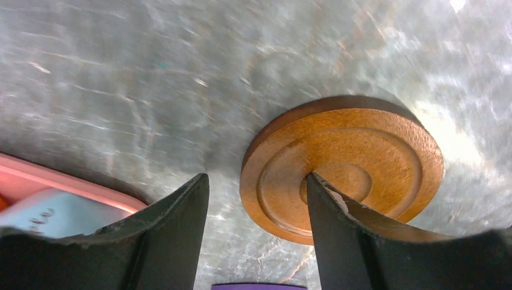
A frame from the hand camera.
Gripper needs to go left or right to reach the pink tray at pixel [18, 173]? left
